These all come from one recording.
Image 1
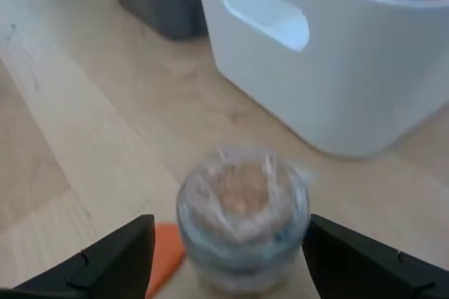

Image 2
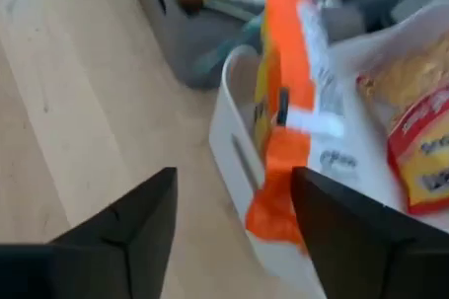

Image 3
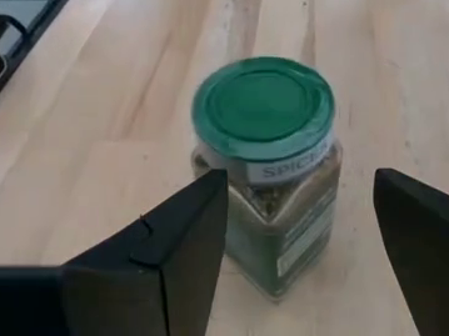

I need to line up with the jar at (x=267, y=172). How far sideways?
left 0.4 inches

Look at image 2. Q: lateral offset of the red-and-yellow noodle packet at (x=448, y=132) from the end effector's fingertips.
right 5.8 inches

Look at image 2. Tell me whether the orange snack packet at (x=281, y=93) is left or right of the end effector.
right

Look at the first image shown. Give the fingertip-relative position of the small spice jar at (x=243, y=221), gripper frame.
right 0.1 inches, up 0.6 inches, back 1.0 inches

